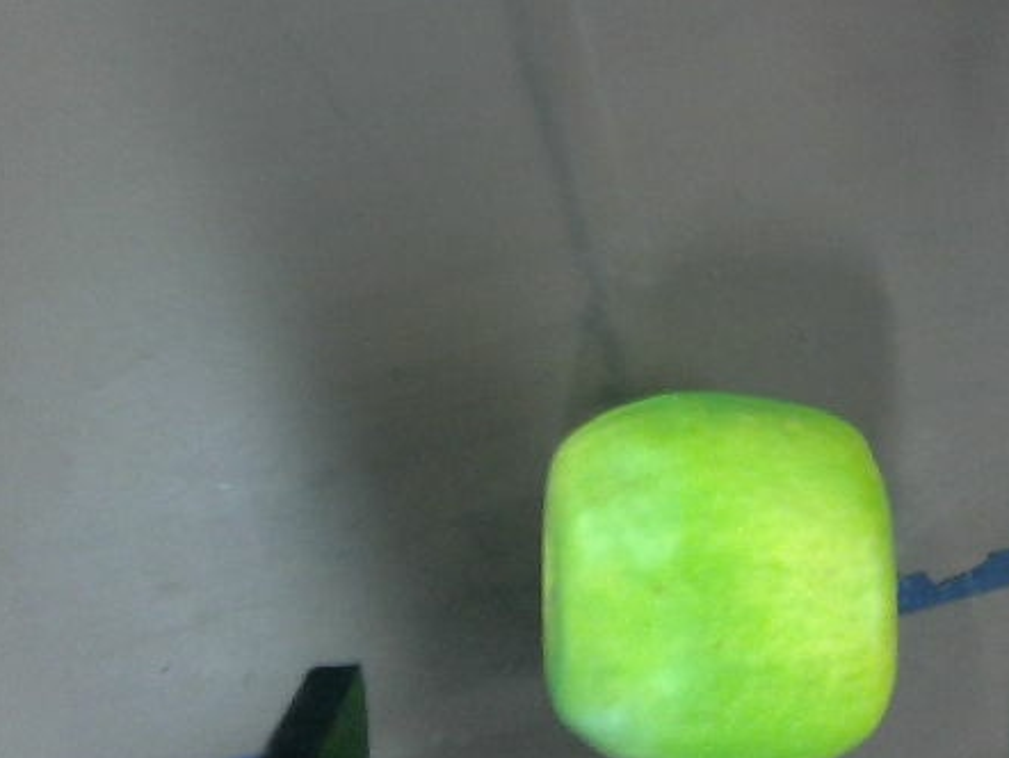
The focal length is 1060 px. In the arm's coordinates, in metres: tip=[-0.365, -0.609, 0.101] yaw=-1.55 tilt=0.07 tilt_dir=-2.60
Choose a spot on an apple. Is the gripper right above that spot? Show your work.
Apple: at (722, 562)
Spot straight below the gripper: (672, 567)
Error right in the picture ≈ 0.010 m
Error up in the picture ≈ 0.001 m
Picture right, in the arm's axes = (cos(yaw), sin(yaw)) = (cos(-1.55), sin(-1.55)) = (0.021, -1.000)
Picture up, in the arm's axes = (-sin(yaw), cos(yaw)) = (1.000, 0.021)
Move = error right × picture right + error up × picture up = 0.010 × (0.021, -1.000) + 0.001 × (1.000, 0.021) = (0.001, -0.010) m
New position = tip + move = (-0.365, -0.609) + (0.001, -0.010) = (-0.364, -0.619) m
Length of the move = √(0.001² + (-0.010)²) = 0.010 m
Lined up (within 0.02 m)? 0.010 < 0.02, so yes
